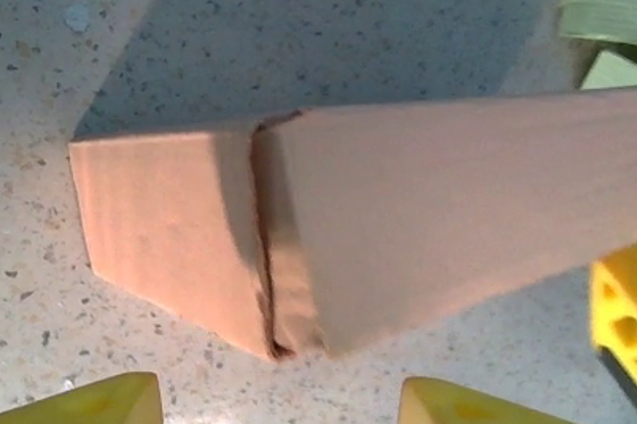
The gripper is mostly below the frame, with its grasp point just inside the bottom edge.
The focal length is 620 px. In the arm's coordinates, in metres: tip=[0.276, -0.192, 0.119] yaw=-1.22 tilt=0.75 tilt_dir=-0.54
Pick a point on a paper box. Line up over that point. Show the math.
Paper box: at (332, 231)
Going straight down, the gripper lands at: (65, 289)
Error right in the image ≈ 0.012 m
Error up in the image ≈ 0.027 m
Image right, in the arm's axes = (cos(yaw), sin(yaw)) = (cos(-1.22), sin(-1.22)) = (0.344, -0.939)
Image up, in the arm's axes = (-sin(yaw), cos(yaw)) = (0.939, 0.344)
Move = error right × image right + error up × image up = 0.012 × (0.344, -0.939) + 0.027 × (0.939, 0.344) = (0.029, -0.002) m
New position = tip + move = (0.276, -0.192) + (0.029, -0.002) = (0.305, -0.194) m
Distance to move = √(0.029² + (-0.002)²) = 0.029 m
Lined up already (within 0.02 m)? 0.029 ≥ 0.02, so no
